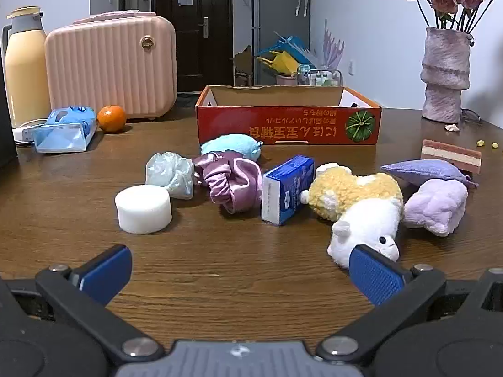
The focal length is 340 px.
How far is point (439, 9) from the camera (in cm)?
58.1
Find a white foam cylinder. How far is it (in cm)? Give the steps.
Pixel: (142, 208)
Opposite edges: (117, 213), (170, 204)
Span in pixels = sqrt((170 - 117)**2 + (213 - 204)**2) = 54 px
Physical span ~ 5.7 cm
Distance = focal length * physical span / span in pixels = 340 * 5.7 / 54 = 35.9 cm
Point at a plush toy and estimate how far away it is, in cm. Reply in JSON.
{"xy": [335, 189], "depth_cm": 33.9}
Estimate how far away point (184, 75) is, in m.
4.979
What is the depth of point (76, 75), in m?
0.697
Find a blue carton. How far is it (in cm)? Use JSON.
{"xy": [285, 183], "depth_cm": 34.4}
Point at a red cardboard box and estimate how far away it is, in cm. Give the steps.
Pixel: (275, 114)
Opposite edges: (196, 115), (381, 115)
Span in pixels = 381 - 196 = 185 px
Physical span ~ 32.5 cm
Distance = focal length * physical span / span in pixels = 340 * 32.5 / 185 = 59.7 cm
